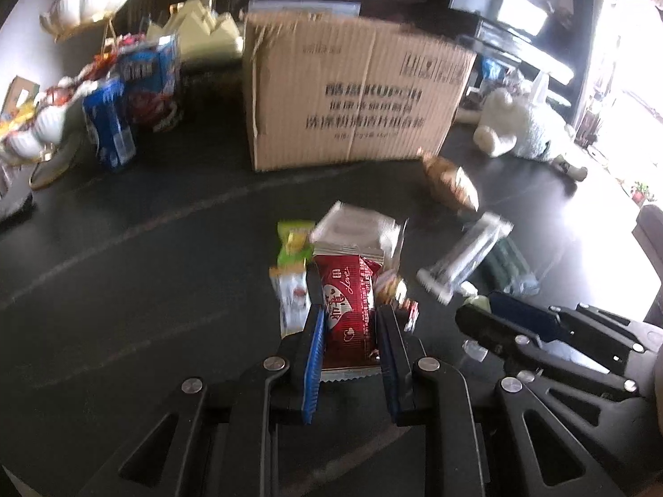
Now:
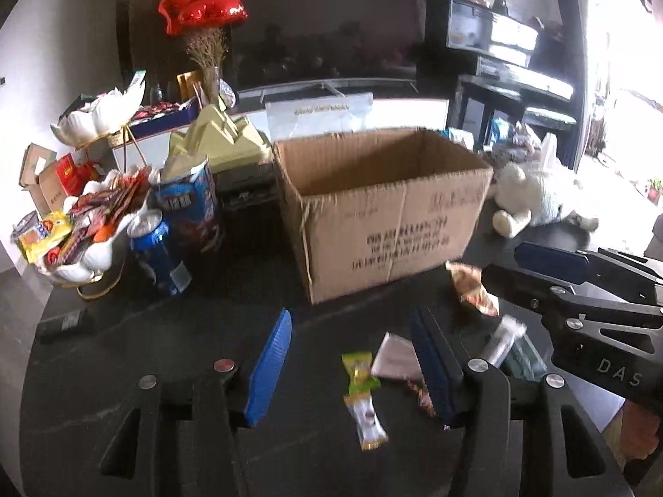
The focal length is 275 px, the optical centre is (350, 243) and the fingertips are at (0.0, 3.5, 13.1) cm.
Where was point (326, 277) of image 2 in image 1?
[274, 130]
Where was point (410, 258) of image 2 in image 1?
[376, 133]
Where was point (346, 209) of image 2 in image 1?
[305, 41]
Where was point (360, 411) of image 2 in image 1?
[288, 287]
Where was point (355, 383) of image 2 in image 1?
[287, 251]
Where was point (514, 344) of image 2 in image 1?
[497, 245]
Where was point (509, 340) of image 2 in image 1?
[490, 237]
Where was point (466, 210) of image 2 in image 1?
[444, 91]
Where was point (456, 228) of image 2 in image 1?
[432, 111]
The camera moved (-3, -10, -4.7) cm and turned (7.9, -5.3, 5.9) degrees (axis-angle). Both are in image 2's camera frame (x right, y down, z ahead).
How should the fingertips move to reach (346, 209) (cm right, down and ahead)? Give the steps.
In image 1: (305, 41)
Lens distortion: too large to triangulate
Estimated depth ≈ 24.3 cm
Right of the camera = (x - centre x) × depth / focal length = (346 - 350) × 24.3 / 275 = -0.4 cm
Down from the camera = (y - centre y) × depth / focal length = (209 - 243) × 24.3 / 275 = -3.0 cm
From the fingertips = (right, down, depth) - fingertips = (-0.4, -3.0, 24.3) - (0.0, 3.5, 13.1) = (-0.4, -6.5, 11.2) cm
Would the fingertips close on that exact spot? no
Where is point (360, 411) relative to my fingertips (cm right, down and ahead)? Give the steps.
In image 1: (288, 287)
Lens distortion: too large to triangulate
Estimated depth ≈ 22.3 cm
Right of the camera ≈ 1.0 cm
Down from the camera ≈ 15.8 cm
From the fingertips = (right, down, depth) - fingertips = (1.0, 15.8, 22.3) - (0.0, 3.5, 13.1) = (1.0, 12.3, 9.2) cm
Would the fingertips close on that exact spot? no
